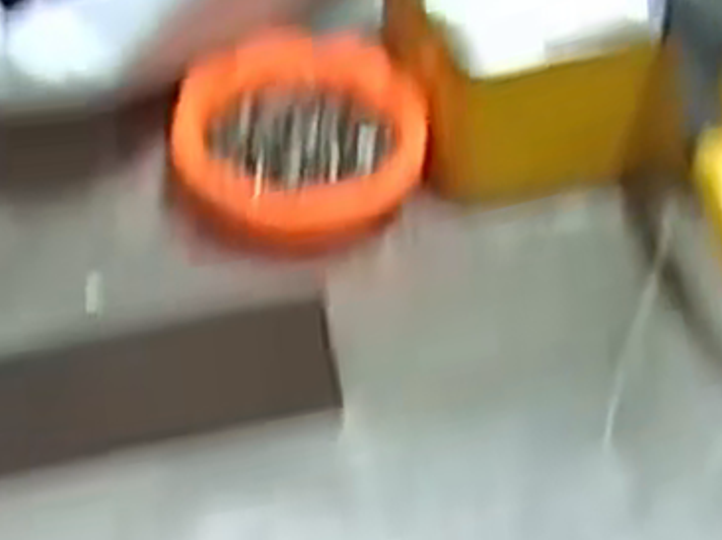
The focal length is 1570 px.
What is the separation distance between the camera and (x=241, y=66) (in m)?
0.518

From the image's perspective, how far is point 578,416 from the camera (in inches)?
17.55

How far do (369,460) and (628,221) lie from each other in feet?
0.426

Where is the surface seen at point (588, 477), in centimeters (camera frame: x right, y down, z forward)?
(6.1, 5.6, 43.1)

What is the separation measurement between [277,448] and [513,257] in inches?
4.10

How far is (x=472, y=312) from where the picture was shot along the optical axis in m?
0.471

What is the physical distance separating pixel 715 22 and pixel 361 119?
0.112 metres

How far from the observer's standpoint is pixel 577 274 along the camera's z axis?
48.4 cm

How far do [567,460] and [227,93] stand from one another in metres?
0.168

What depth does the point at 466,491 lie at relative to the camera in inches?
16.76

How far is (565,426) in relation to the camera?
0.444 metres

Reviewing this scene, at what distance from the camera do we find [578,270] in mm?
485

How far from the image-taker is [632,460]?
17.20 inches

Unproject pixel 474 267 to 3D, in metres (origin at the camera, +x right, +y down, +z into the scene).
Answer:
(0.034, -0.001, 0.484)

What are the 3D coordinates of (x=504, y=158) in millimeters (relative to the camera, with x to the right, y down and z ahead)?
(47, -37, 528)

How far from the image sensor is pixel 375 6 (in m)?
0.520
